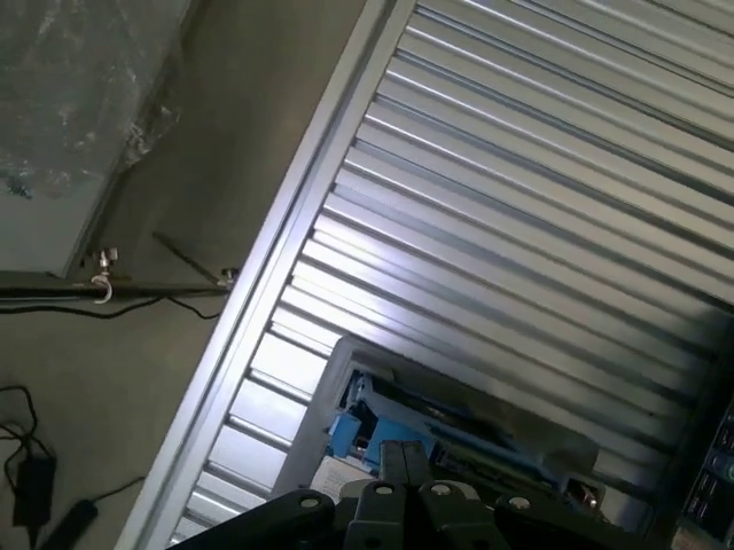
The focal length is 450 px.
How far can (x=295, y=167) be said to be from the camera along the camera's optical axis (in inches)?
14.07

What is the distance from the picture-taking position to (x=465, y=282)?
1.149 feet

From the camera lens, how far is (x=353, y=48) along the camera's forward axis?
1.183 feet

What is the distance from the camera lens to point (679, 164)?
0.350 meters

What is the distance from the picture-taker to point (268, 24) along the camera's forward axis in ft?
4.067

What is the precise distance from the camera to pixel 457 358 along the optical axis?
1.143 ft

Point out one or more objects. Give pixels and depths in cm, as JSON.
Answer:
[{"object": "disk", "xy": [354, 427], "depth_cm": 18.7}]

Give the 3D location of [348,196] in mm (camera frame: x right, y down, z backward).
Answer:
(-14, -67, -359)

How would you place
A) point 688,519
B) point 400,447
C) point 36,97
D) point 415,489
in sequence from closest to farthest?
point 415,489 < point 400,447 < point 688,519 < point 36,97

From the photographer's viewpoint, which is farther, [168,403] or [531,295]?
[168,403]

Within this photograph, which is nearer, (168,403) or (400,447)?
(400,447)

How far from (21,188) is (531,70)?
117.2 cm

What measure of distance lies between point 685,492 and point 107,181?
1205 millimetres

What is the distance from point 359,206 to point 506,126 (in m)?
0.133

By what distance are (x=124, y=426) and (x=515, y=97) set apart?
125.1cm

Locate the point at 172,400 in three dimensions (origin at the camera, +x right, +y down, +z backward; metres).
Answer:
(-0.515, 0.320, -1.195)

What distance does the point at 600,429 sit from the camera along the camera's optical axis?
343 millimetres

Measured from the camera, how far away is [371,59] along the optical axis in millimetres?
361
